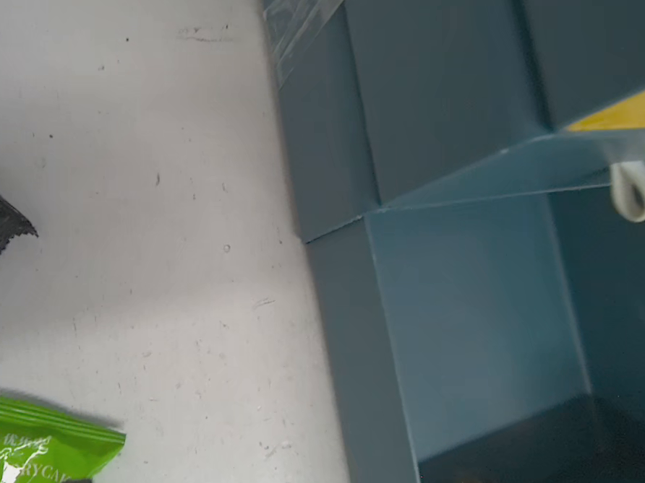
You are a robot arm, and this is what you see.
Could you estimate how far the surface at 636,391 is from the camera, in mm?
341 millimeters.
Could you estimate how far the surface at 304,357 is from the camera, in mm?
262 millimeters.
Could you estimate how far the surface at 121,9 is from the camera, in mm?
231 millimeters.
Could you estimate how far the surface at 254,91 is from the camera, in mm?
266 millimeters.
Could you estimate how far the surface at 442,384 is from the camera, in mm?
303 millimeters.
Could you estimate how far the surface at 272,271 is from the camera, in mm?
258 millimeters.
